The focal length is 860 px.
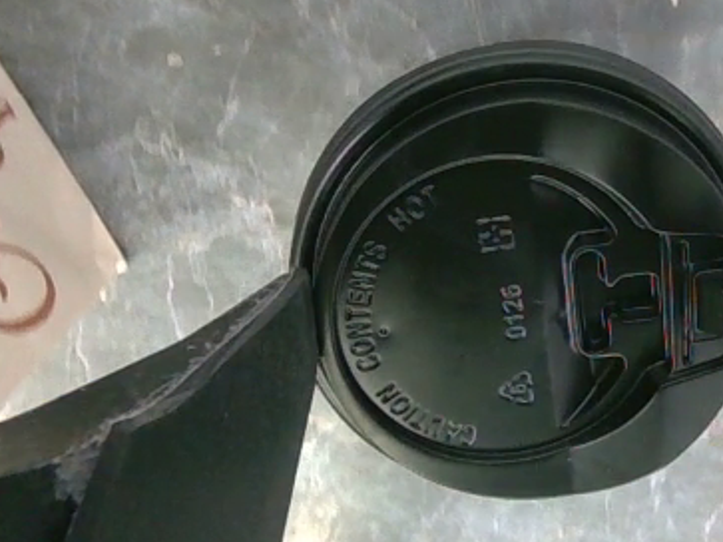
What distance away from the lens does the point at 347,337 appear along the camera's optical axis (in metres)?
0.160

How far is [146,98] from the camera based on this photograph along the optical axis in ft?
0.821

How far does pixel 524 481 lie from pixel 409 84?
7.8cm

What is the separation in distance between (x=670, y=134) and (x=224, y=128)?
14.6 cm

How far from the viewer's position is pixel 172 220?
26.5cm

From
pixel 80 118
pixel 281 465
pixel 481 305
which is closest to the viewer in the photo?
pixel 281 465

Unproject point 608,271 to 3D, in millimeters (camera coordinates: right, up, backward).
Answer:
(43, 0, -145)

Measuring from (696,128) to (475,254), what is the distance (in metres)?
0.044

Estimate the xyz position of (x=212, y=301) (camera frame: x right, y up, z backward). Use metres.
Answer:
(-0.043, -0.009, -0.275)

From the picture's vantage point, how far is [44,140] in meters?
0.255

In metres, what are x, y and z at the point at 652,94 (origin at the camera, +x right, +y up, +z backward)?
(0.049, 0.030, -0.140)

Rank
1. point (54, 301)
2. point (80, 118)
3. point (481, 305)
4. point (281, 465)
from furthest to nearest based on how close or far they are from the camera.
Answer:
point (80, 118)
point (54, 301)
point (481, 305)
point (281, 465)

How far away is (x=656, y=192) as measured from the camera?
13.8cm

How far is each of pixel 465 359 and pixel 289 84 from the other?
0.117m

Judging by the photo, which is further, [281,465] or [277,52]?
[277,52]

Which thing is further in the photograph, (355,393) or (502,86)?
(355,393)

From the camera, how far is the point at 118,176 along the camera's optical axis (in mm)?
261

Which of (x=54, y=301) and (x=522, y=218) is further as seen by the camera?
(x=54, y=301)

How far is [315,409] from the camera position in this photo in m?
0.287

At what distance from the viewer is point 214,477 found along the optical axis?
10.7 cm

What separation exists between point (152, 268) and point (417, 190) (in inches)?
5.68

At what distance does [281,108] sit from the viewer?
0.811 feet
